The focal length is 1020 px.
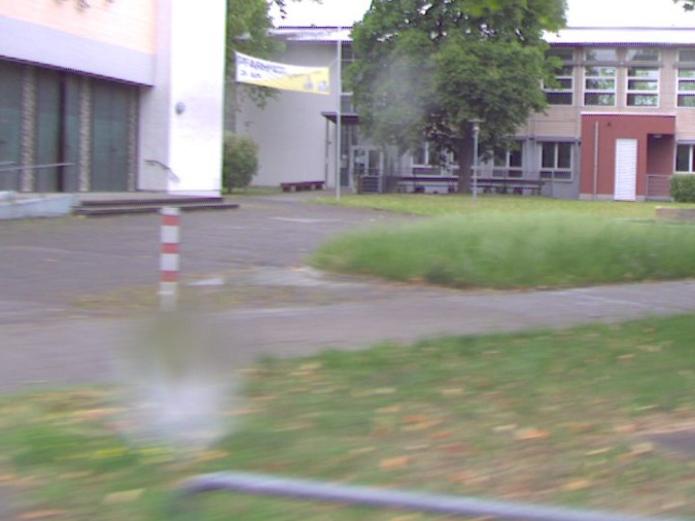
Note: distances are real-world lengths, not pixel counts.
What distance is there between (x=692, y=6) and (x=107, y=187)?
20.4 meters

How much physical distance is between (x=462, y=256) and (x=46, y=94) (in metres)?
17.9

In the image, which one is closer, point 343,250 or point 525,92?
point 343,250

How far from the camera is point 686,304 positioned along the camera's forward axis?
1029 centimetres

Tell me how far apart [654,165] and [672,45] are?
29.0 feet

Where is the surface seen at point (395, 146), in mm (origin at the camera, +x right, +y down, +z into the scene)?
(2748, -6090, 56822)

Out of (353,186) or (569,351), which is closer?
(569,351)

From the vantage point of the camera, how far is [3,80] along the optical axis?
26016 millimetres

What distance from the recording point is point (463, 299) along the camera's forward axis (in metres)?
10.8

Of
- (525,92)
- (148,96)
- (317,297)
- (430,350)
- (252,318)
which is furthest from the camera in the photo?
(525,92)

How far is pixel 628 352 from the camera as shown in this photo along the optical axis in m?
7.46

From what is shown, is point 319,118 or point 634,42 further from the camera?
point 319,118

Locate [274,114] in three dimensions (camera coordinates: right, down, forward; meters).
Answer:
(-4.06, -8.02, 59.06)

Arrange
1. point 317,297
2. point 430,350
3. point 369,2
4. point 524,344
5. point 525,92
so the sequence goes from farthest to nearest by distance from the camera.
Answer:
1. point 369,2
2. point 525,92
3. point 317,297
4. point 524,344
5. point 430,350

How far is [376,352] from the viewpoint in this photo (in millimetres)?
7335

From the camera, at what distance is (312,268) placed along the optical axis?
1349 centimetres

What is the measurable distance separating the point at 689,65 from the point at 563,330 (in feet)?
187

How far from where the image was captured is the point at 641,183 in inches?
1781

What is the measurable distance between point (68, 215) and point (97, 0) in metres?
7.83

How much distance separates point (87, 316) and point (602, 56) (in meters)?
47.6

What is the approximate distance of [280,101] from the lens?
193 feet

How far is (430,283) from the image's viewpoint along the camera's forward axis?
39.8 feet

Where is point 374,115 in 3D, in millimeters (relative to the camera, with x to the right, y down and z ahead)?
(1285, -6352, 46706)
